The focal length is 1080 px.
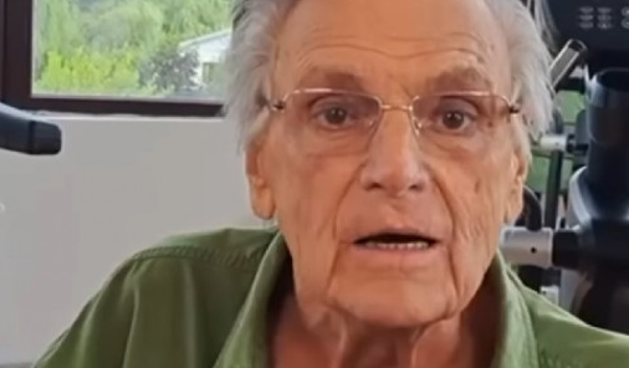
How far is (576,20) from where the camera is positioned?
2057mm

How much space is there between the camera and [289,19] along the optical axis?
109 centimetres

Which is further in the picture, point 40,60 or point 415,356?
point 40,60

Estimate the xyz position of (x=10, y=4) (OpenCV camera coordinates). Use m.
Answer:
(-0.92, -0.54, 3.22)

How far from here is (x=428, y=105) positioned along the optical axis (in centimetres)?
103

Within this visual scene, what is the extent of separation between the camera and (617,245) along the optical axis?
197cm

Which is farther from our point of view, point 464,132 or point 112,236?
point 112,236

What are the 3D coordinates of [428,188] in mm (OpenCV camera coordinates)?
(106, 4, 1011)

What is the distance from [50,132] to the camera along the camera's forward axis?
60.8 inches

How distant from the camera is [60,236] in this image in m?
3.16

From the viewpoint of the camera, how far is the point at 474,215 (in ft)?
3.41

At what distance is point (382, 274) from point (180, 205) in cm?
234

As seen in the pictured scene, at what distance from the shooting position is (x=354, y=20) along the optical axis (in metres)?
1.04

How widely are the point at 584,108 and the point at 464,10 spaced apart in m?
1.17

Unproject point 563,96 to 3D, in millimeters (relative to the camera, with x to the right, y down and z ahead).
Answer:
(641, -226, 2799)

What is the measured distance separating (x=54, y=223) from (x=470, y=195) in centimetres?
230

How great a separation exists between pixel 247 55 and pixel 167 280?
272mm

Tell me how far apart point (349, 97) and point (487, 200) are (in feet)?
0.55

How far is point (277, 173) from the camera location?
109 cm

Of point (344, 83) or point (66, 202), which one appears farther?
point (66, 202)

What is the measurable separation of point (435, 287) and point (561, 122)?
1.58 meters
